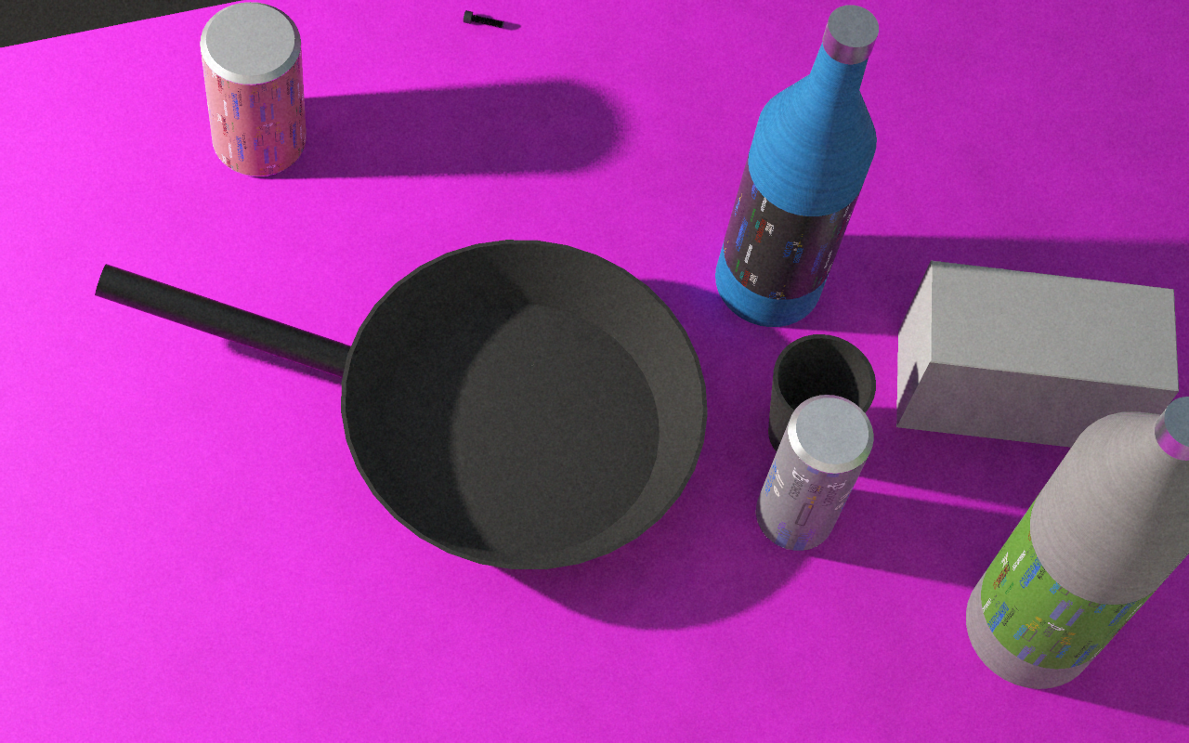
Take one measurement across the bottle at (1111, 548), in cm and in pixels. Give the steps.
Actual size ≈ 8.6 cm
Opposite edges: (1036, 497), (1161, 583)
Apparent size = √((1161 - 1036)² + (583 - 497)²) = 152 px
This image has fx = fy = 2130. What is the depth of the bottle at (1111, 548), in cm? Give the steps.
Distance = focal length × actual size / apparent size = 2130 × 8.6 / 152 = 120.5 cm
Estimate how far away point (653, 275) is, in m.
1.50
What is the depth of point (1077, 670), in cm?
136.4
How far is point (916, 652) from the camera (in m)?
1.39
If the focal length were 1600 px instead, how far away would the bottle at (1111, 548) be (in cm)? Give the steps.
Distance = focal length × actual size / apparent size = 1600 × 8.6 / 152 = 90.5 cm
